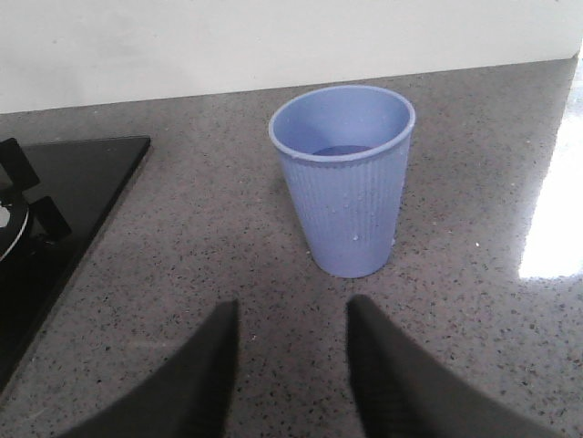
At full length, the cup measures close to 11.9 cm.
The cup sits 30.3 cm from the camera.
The span of the cup from edge to edge is 7.1 cm.
